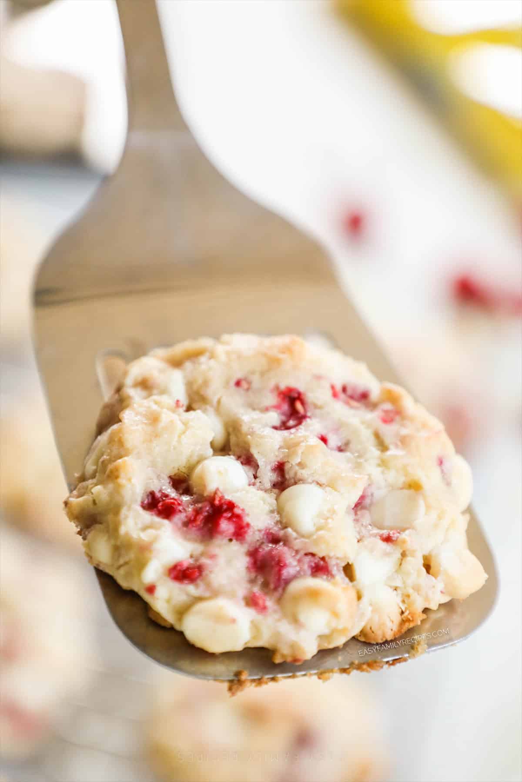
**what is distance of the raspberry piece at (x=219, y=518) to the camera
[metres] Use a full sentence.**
Looking through the camera, the raspberry piece at (x=219, y=518) is about 0.21 metres away.

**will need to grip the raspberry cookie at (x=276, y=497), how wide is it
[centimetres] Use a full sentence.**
For the raspberry cookie at (x=276, y=497), the width is 7 centimetres.

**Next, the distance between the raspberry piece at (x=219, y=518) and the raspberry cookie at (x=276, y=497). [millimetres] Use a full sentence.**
The distance of the raspberry piece at (x=219, y=518) from the raspberry cookie at (x=276, y=497) is about 13 millimetres.

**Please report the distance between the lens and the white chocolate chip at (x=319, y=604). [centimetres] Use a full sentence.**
The white chocolate chip at (x=319, y=604) sits 21 centimetres from the camera.

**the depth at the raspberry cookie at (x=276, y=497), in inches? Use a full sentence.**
In this image, the depth of the raspberry cookie at (x=276, y=497) is roughly 9 inches.

